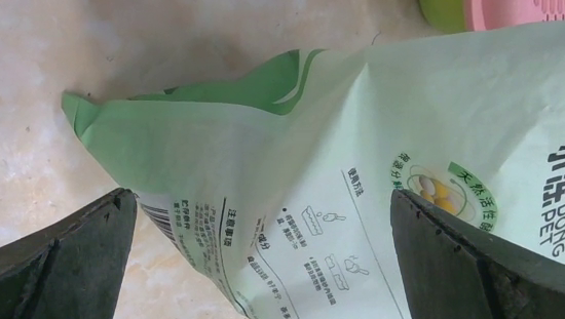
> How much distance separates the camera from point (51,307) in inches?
3.6
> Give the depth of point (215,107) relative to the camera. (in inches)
8.7
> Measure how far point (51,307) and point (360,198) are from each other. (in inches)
5.4
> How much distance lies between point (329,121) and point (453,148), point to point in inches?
1.9
